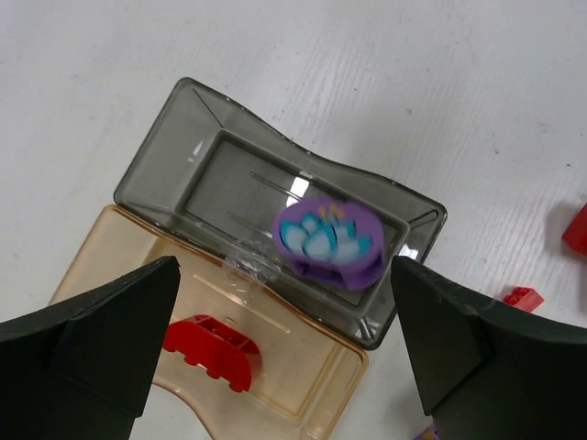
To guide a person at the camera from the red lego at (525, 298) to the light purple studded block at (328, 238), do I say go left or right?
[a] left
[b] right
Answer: a
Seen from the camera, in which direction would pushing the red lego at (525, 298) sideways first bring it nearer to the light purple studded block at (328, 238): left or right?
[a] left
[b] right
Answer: a
